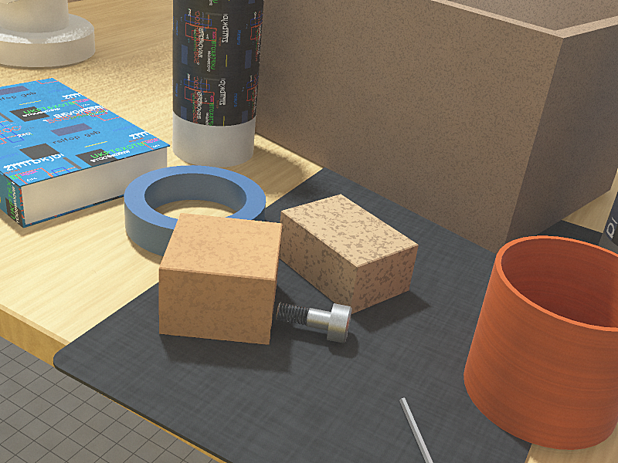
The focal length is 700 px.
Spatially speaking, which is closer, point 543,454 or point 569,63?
point 543,454

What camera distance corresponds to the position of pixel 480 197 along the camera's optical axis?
0.541 meters

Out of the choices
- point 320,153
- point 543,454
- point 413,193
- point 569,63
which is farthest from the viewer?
point 320,153

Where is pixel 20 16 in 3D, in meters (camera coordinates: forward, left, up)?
(0.797, 0.327, 0.244)

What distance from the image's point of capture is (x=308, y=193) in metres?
0.603

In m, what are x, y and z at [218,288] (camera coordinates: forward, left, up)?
(0.404, 0.052, -0.033)

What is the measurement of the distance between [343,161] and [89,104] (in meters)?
0.237

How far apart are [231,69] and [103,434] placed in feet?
3.323

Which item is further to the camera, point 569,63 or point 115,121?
point 115,121

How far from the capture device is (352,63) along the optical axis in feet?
1.940

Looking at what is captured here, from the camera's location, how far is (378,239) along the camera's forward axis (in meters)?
0.470

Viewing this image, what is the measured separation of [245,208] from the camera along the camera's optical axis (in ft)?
1.701

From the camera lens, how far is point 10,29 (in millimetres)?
808

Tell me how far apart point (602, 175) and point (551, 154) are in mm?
140

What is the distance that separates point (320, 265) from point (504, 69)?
0.625 feet

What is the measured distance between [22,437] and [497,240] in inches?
44.87

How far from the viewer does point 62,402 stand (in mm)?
1443

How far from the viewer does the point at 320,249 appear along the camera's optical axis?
0.466 metres

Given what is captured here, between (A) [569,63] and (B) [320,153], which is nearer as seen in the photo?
(A) [569,63]

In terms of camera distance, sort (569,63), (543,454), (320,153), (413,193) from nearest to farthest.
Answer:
(543,454), (569,63), (413,193), (320,153)

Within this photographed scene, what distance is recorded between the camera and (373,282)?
0.458 m

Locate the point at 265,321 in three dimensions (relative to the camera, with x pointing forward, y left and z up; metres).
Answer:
(0.415, 0.026, -0.053)

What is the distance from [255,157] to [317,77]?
96 mm
